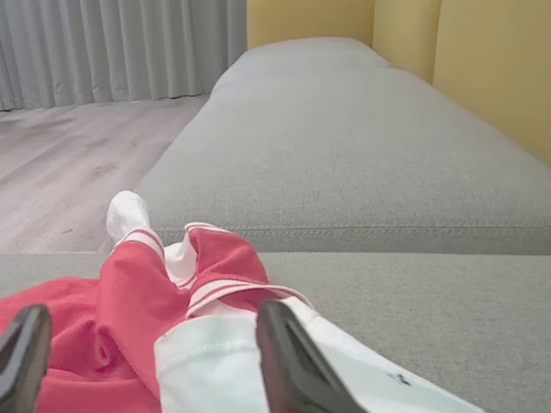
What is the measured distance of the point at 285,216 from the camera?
1.960ft

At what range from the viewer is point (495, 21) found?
1089mm

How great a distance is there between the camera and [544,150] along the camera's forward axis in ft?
2.72

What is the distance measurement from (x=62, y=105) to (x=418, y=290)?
3.83 metres

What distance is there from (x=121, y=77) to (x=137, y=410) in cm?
371.7

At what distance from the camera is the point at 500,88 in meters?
1.04

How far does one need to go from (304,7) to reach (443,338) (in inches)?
102.90

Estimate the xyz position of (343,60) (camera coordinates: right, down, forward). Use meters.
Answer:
(0.195, -0.446, 1.747)

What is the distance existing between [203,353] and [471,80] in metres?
1.15

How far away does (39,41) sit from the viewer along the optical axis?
3549 millimetres

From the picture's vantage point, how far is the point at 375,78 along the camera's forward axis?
1.32 meters

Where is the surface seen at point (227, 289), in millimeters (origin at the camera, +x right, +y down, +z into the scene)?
(-27, 47, 288)

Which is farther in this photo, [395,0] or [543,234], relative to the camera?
[395,0]

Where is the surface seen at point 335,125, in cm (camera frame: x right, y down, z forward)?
(8.7, -12.4, 86.7)

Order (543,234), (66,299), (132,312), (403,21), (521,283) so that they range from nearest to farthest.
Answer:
(132,312) → (66,299) → (521,283) → (543,234) → (403,21)

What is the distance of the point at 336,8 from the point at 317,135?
6.763 feet

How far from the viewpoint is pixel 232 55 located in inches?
142.07

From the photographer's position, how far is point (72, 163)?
7.160ft

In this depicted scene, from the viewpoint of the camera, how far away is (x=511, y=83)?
38.60 inches

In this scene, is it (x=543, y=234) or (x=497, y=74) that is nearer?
(x=543, y=234)

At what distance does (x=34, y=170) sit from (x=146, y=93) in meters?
1.73

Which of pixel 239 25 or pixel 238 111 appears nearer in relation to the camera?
pixel 238 111

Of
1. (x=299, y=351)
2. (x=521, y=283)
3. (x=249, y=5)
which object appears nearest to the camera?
(x=299, y=351)
